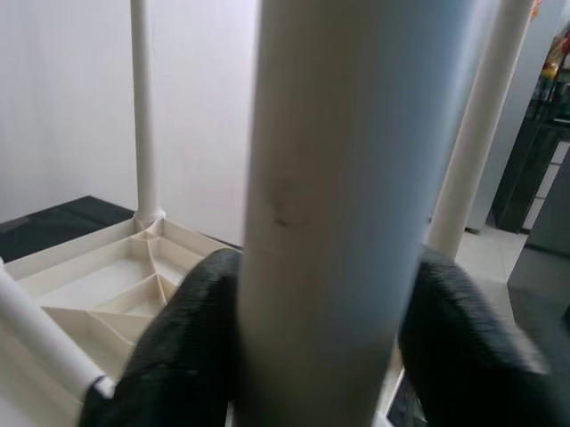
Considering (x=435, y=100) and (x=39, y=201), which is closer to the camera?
(x=435, y=100)

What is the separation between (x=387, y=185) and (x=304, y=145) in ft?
0.046

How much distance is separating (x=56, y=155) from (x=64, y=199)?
9.9cm

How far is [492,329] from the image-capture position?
60mm

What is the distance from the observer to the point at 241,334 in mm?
68

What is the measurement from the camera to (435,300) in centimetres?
6.9

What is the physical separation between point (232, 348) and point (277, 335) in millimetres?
12

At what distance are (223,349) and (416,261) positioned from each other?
38 mm

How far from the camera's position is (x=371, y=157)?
5.4 cm

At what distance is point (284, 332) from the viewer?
62 millimetres

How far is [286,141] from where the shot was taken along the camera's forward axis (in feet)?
0.183

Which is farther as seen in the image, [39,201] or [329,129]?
[39,201]

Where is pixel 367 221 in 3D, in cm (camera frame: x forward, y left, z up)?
(5.6, -1.2, -0.2)

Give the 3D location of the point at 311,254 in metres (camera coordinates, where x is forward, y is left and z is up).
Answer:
(0.057, -0.004, -0.007)

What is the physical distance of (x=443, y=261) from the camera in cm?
7.8

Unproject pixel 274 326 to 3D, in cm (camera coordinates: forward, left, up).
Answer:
(6.3, 0.2, -2.0)

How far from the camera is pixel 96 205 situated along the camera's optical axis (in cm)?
79.0

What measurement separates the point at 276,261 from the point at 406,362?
4.0cm

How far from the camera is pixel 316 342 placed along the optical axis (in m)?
0.062
